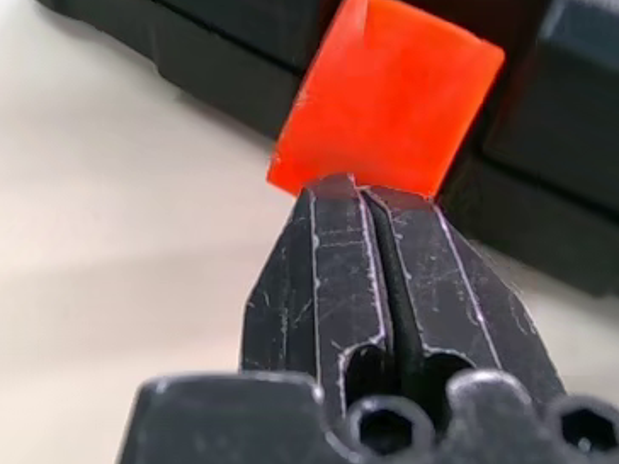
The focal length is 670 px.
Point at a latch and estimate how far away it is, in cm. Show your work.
Pixel: (391, 97)
Opposite edges: (304, 76), (456, 149)
Apparent span = √((456 − 304)² + (149 − 76)²) = 169 px
Physical span ≈ 2.6 cm
Depth = focal length × physical span / apparent span = 670 × 2.6 / 169 = 10.3 cm
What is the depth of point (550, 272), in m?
0.141
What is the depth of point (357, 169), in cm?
10.5
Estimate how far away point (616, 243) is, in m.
0.127
